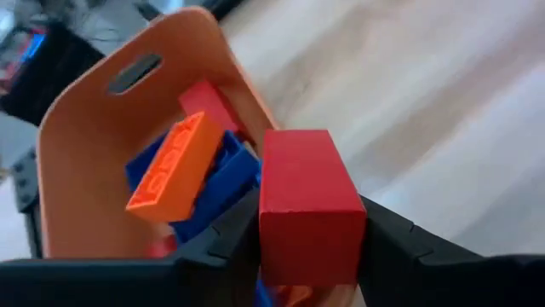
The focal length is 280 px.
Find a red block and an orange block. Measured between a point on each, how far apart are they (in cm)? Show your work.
Red block: pixel (312, 213), depth ≈ 7.7 cm
Orange block: pixel (169, 187), depth ≈ 14.8 cm
Offset in the image plane ≈ 6.8 cm
Depth offset = 14.8 - 7.7 = 7.1 cm
Total distance = √(offset in the image plane² + depth offset²) = √(6.8² + 7.1²) = 9.8 cm
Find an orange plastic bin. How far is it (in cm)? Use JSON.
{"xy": [100, 124], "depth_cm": 21.0}
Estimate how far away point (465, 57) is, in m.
0.18
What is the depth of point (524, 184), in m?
0.15
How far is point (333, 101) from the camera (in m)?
0.21
